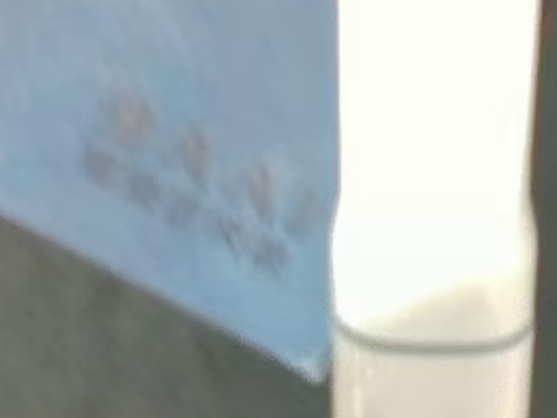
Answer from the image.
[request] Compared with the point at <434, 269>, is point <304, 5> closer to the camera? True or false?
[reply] False.
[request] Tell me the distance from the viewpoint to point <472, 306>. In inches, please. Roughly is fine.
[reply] Approximately 4 inches.
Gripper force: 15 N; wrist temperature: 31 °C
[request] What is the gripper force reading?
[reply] 15 N
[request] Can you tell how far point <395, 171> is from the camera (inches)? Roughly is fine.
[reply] The depth is 4 inches.
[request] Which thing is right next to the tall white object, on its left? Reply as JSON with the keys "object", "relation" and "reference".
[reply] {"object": "blue flat item", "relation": "next to", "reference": "tall white object"}
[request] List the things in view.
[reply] Blue flat item, white upright object, dark grey background
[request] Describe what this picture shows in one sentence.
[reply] A blurry close-up shows a blue flat item with faint brownish marks beside a bright white upright object with a grey line around it, against a dark grey background.
